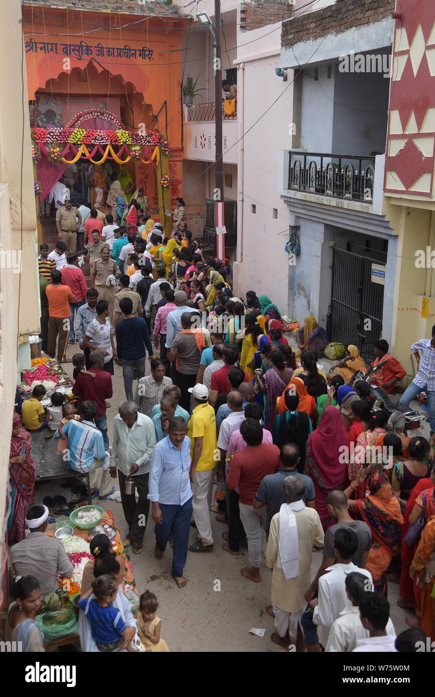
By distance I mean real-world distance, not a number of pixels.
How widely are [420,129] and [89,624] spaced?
23.4ft

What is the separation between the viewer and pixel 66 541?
18.2ft

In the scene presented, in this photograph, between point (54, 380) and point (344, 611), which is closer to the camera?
point (344, 611)

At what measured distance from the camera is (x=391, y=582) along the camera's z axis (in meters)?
5.82

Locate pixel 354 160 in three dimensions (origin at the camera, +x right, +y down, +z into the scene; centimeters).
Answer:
(258, -354, 1173)

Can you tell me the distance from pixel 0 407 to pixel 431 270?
769 centimetres

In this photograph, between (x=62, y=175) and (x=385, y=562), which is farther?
(x=62, y=175)

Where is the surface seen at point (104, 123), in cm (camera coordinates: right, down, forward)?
(-352, -699, 1933)

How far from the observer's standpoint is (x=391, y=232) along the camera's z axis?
365 inches

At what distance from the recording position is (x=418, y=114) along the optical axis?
26.9ft

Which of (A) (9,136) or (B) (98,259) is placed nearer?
(A) (9,136)

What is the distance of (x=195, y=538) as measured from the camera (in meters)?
6.60

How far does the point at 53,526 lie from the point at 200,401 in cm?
217

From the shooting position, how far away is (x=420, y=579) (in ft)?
16.3

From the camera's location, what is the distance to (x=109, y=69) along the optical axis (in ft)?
63.7

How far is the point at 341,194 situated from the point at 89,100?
13106 millimetres

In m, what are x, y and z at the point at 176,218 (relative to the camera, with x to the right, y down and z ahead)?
(-1.24, -3.97, 18.98)

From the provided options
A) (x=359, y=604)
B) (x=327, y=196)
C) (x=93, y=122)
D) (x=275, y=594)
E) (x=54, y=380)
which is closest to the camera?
(x=359, y=604)

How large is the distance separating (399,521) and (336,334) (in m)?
7.26

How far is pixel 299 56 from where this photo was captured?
11.7 metres

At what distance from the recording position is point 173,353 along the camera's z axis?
8477 millimetres

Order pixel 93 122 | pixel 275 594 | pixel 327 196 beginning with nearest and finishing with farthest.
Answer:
pixel 275 594 → pixel 327 196 → pixel 93 122

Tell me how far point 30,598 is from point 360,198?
313 inches
